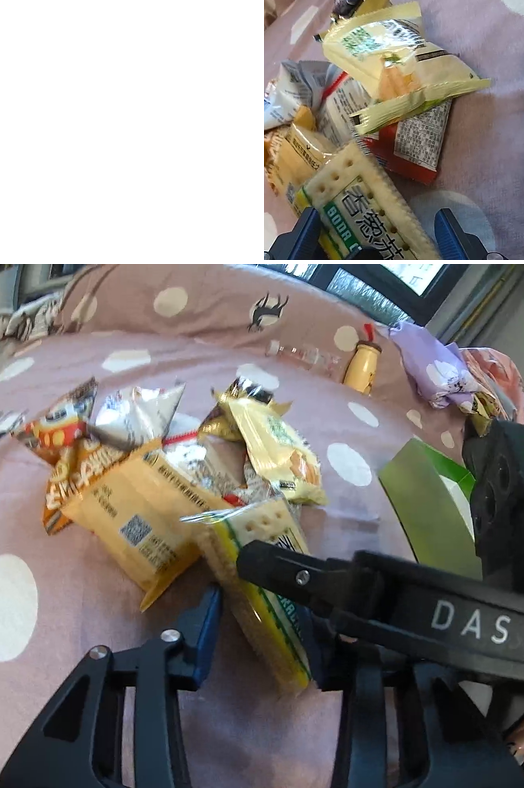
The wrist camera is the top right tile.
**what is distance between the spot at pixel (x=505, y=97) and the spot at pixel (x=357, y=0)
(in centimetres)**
It comes to 12.0 centimetres.

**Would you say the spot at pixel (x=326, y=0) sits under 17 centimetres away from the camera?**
Nope.

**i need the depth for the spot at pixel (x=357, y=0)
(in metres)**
Looks like 0.152 metres.

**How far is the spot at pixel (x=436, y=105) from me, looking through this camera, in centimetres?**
It's roughly 12.9 centimetres from the lens.

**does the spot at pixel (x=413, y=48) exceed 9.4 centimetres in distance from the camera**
Yep.

